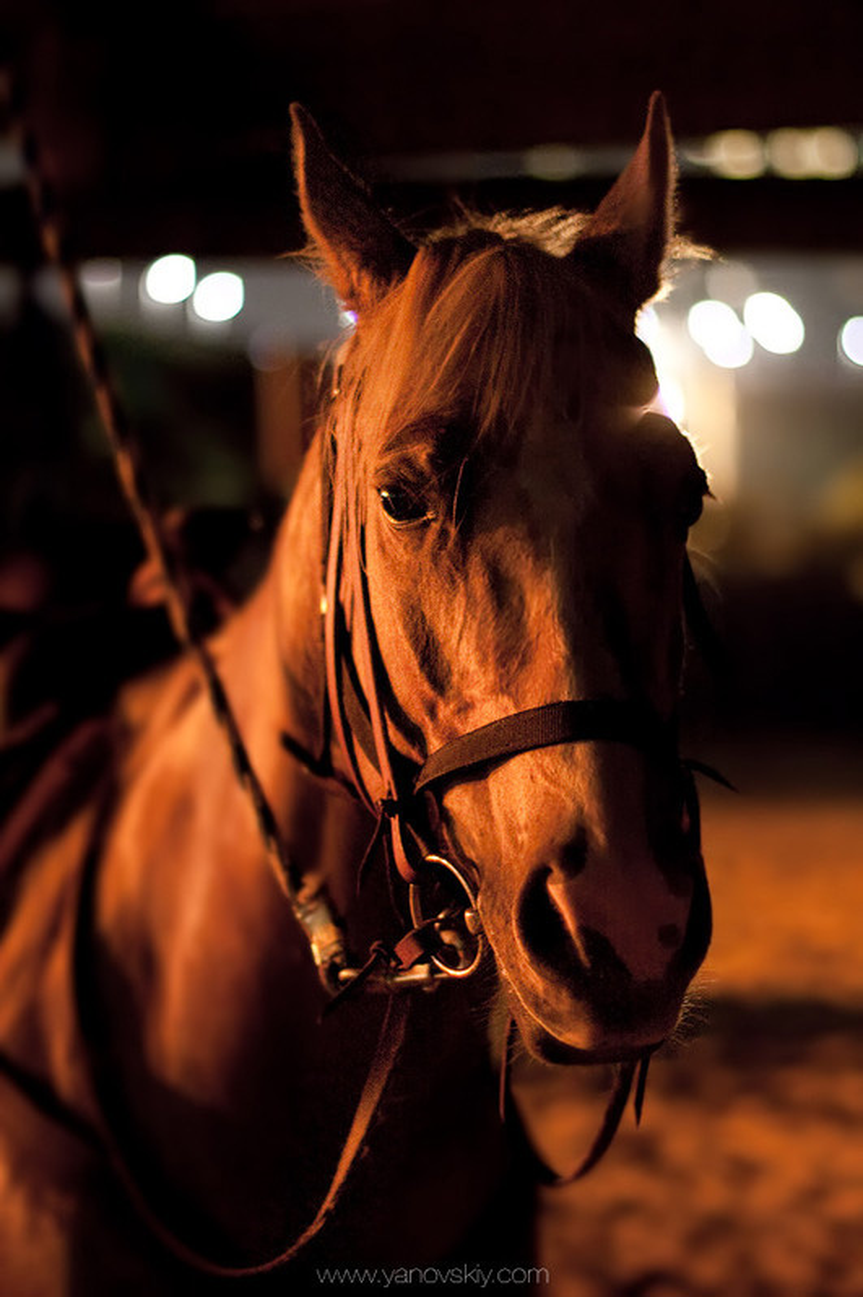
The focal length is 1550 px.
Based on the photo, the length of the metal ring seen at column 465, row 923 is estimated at 83 millimetres.
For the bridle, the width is 262 millimetres.
